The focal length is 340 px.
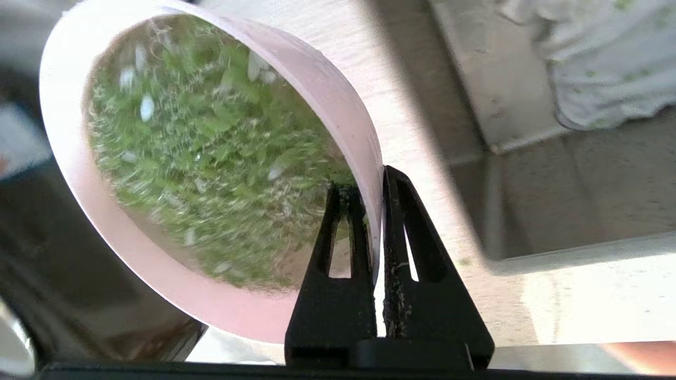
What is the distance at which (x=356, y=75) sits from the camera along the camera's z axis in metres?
0.282
